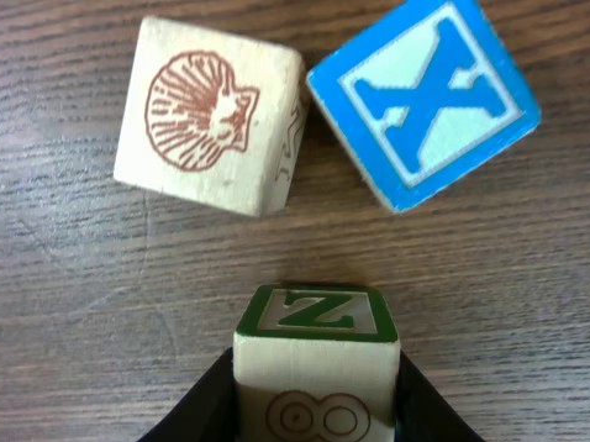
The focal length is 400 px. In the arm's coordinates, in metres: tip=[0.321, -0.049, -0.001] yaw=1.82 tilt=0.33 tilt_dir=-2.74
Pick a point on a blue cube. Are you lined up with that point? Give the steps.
Blue cube: pixel (427, 104)
Going straight down, the gripper lands at: (315, 368)
Offset right in the picture ≈ 0.020 m
Offset up in the picture ≈ 0.057 m
Picture right, in the arm's axes = (cos(yaw), sin(yaw)) = (cos(1.82), sin(1.82)) = (-0.247, 0.969)
Picture up, in the arm's axes = (-sin(yaw), cos(yaw)) = (-0.969, -0.247)
Move = offset right × picture right + offset up × picture up = 0.020 × (-0.247, 0.969) + 0.057 × (-0.969, -0.247) = (-0.060, 0.005) m
Target = tip + move = (0.321, -0.049) + (-0.060, 0.005) = (0.261, -0.044) m
Distance to move = √((-0.060)² + 0.005²) = 0.060 m
Lined up (within 0.02 m)? 0.060 ≥ 0.02, so no
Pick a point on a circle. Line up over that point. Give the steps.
Circle: pixel (340, 420)
Going straight down, the gripper lands at: (315, 368)
Offset right in the picture ≈ 0.007 m
Offset up in the picture ≈ -0.002 m
Picture right, in the arm's axes = (cos(yaw), sin(yaw)) = (cos(1.82), sin(1.82)) = (-0.247, 0.969)
Picture up, in the arm's axes = (-sin(yaw), cos(yaw)) = (-0.969, -0.247)
Move = offset right × picture right + offset up × picture up = 0.007 × (-0.247, 0.969) + (-0.002) × (-0.969, -0.247) = (0.000, 0.007) m
Target = tip + move = (0.321, -0.049) + (0.000, 0.007) = (0.321, -0.042) m
Distance to move = √(0.000² + 0.007²) = 0.007 m
Lined up before moving (within 0.02 m)? 0.007 < 0.02, so yes
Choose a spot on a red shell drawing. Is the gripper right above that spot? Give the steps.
Red shell drawing: pixel (200, 109)
Going straight down, the gripper lands at: (315, 368)
Offset right in the picture ≈ -0.019 m
Offset up in the picture ≈ 0.056 m
Picture right, in the arm's axes = (cos(yaw), sin(yaw)) = (cos(1.82), sin(1.82)) = (-0.247, 0.969)
Picture up, in the arm's axes = (-sin(yaw), cos(yaw)) = (-0.969, -0.247)
Move = offset right × picture right + offset up × picture up = -0.019 × (-0.247, 0.969) + 0.056 × (-0.969, -0.247) = (-0.050, -0.032) m
Target = tip + move = (0.321, -0.049) + (-0.050, -0.032) = (0.271, -0.081) m
Distance to move = √((-0.050)² + (-0.032)²) = 0.059 m
Lined up (within 0.02 m)? 0.059 ≥ 0.02, so no
